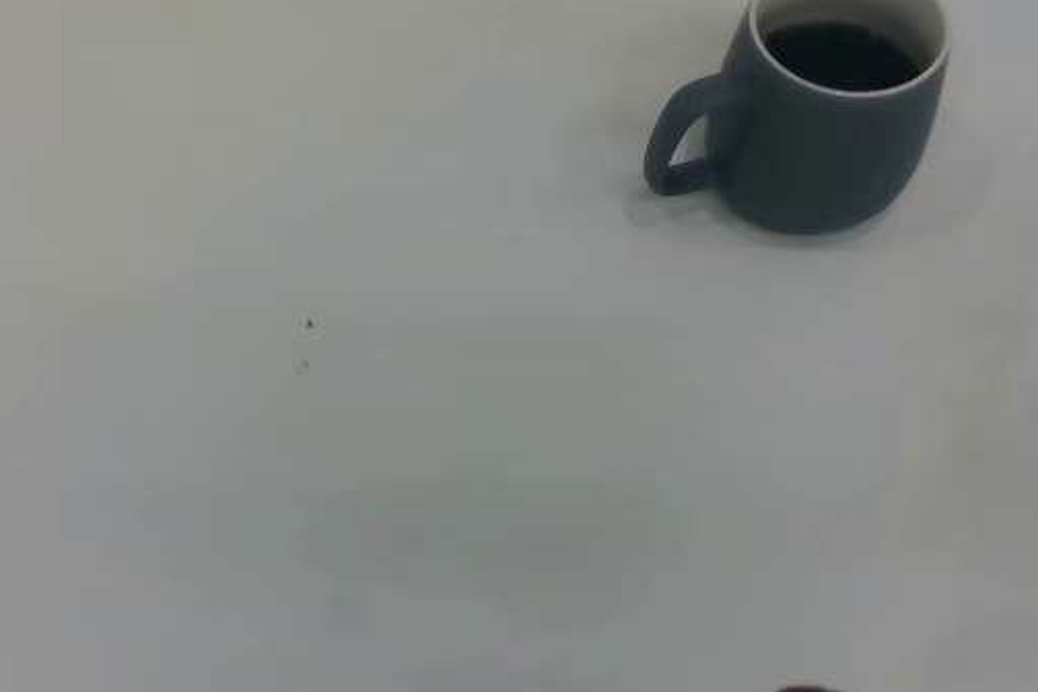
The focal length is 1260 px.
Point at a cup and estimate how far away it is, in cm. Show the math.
Pixel: (818, 114)
Opposite edges: (724, 65), (929, 133)
Apparent span = √((929 − 724)² + (133 − 65)²) = 216 px
Real span ≈ 9.0 cm
Distance from the camera = focal length × real span ÷ apparent span = 1260 × 9.0 ÷ 216 = 52.5 cm
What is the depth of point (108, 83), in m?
0.609
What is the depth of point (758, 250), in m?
0.558
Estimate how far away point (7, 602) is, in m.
0.496
